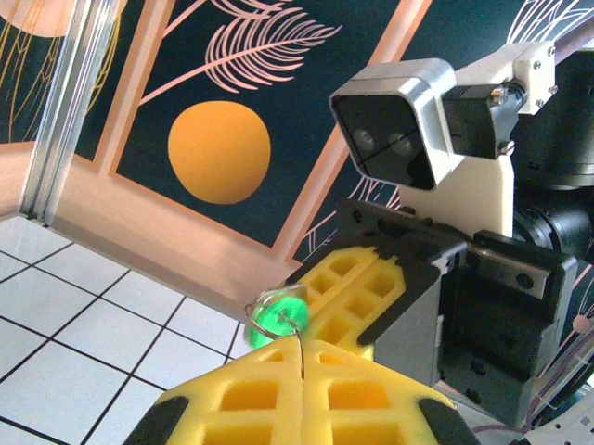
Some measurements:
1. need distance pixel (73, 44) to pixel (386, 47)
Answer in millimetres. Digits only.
483
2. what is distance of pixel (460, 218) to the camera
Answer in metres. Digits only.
0.153
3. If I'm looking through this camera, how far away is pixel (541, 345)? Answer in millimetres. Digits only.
127
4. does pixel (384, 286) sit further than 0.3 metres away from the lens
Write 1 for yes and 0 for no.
0
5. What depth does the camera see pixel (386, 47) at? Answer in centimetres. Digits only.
56.7
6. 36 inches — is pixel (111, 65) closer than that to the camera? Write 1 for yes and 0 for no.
1
